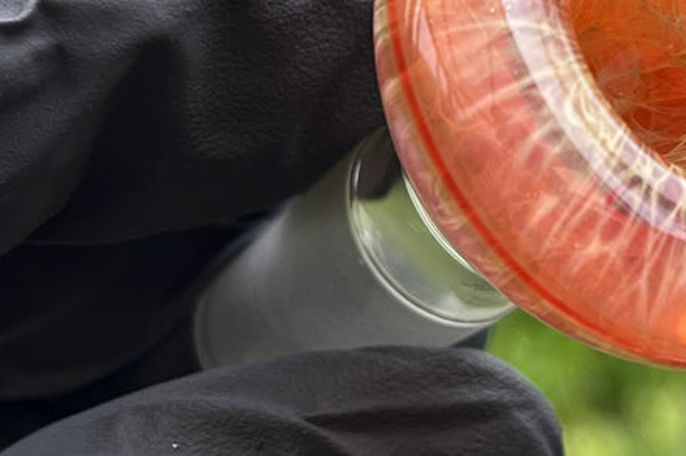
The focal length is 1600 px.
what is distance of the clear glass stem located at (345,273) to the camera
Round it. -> About 5 inches.
